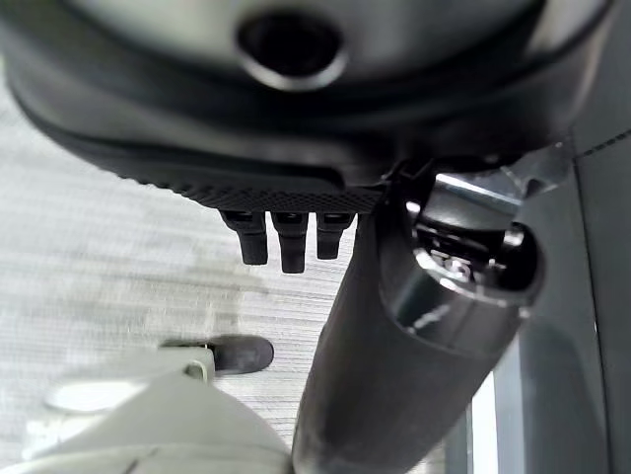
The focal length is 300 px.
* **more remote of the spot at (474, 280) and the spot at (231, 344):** The spot at (231, 344)
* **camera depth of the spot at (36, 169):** 51 centimetres
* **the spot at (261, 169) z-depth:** 7 centimetres
